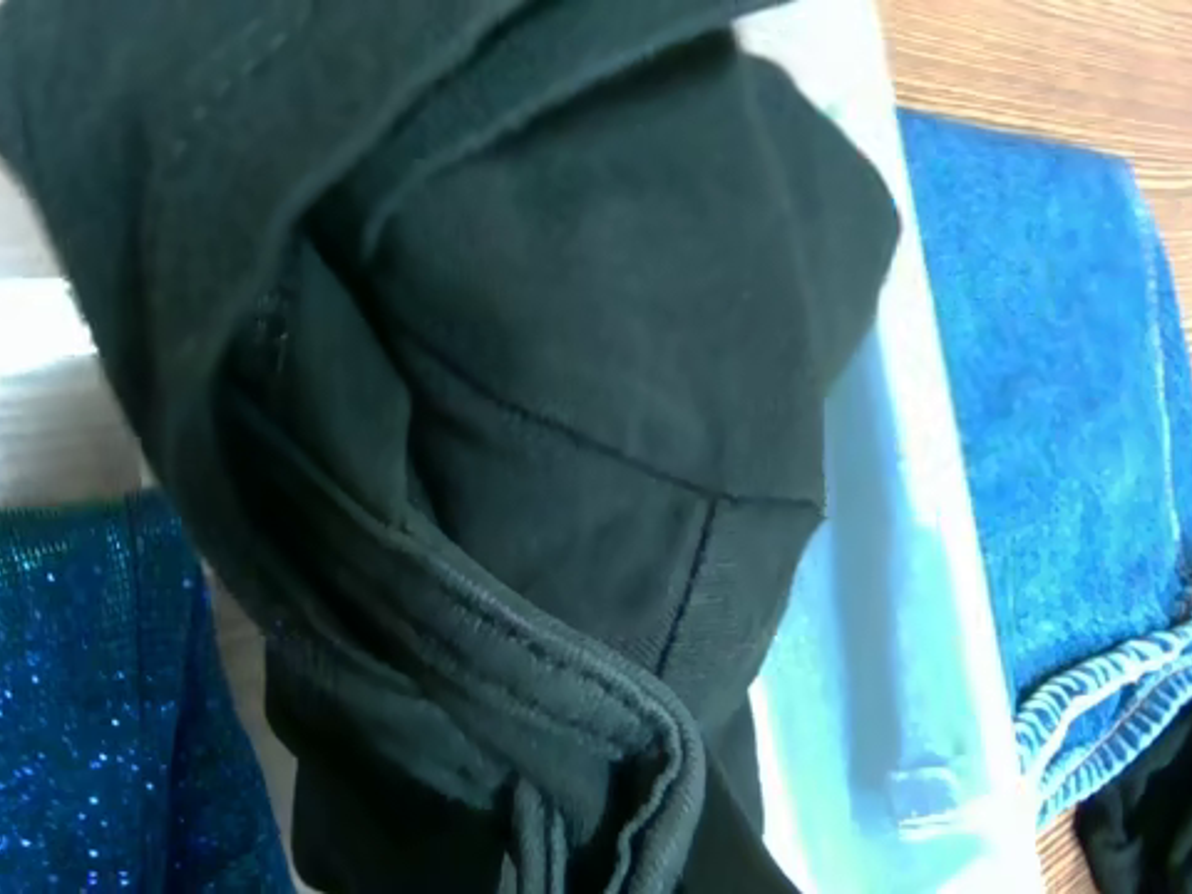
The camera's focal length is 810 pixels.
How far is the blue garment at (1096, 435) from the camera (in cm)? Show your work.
Physical span ≈ 24.7 cm
Opposite edges: (1040, 142), (1154, 737)
Span in pixels = √((1154 - 1040)² + (737 - 142)²) = 606 px
Distance = focal length · physical span / span in pixels = 810 · 24.7 / 606 = 33.0 cm
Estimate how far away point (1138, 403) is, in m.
0.341
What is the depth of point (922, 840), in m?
0.115
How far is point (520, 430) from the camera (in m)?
0.079
